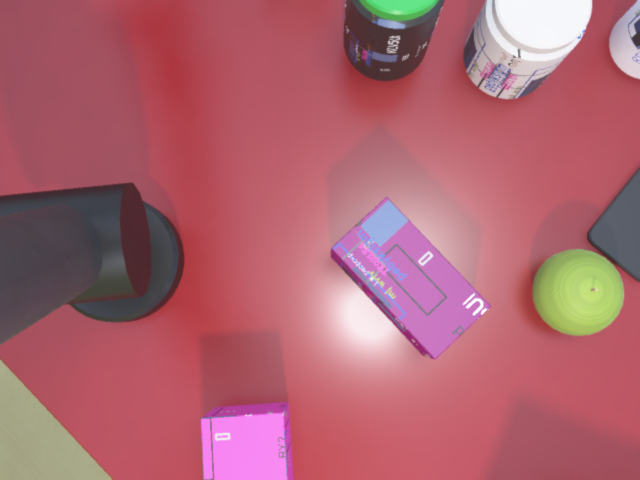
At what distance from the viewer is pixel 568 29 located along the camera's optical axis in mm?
560

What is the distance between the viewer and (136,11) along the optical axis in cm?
69.4

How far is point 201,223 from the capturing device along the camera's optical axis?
66.9 centimetres

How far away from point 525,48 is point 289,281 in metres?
0.288

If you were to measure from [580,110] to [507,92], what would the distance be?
7.9 cm

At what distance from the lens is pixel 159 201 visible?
672 millimetres

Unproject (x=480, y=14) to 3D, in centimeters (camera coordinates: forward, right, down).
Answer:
(60.9, 13.8, -19.4)

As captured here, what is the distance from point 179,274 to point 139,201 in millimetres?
112

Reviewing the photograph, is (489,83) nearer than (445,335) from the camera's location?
No

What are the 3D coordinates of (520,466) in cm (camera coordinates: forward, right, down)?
(63.9, 18.1, 20.4)

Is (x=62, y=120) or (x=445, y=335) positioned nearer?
(x=445, y=335)

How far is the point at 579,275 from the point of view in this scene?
0.592m

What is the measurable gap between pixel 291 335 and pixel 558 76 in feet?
1.167

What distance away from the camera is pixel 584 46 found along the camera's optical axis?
68.5 cm

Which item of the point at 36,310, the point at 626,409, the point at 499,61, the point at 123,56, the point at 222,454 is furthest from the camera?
the point at 123,56

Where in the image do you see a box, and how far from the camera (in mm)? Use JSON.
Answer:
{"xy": [408, 279], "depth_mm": 582}

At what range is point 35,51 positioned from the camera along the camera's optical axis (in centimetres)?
69.0

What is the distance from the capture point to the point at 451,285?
22.89 inches
